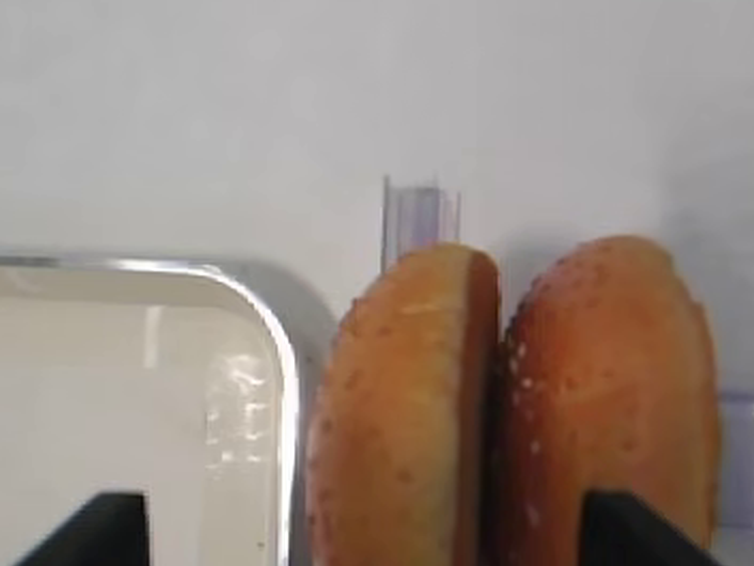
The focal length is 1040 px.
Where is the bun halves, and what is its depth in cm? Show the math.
Position in the image: (520, 488)
Edges: (495, 475), (717, 485)
Apparent size = √((717 − 495)² + (485 − 475)²) = 222 px
Physical size ≈ 3.9 cm
Depth = focal length × physical size / apparent size = 1040 × 3.9 / 222 = 18.3 cm
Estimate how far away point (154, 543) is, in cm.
10.6
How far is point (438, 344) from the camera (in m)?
0.17
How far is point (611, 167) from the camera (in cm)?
25.8
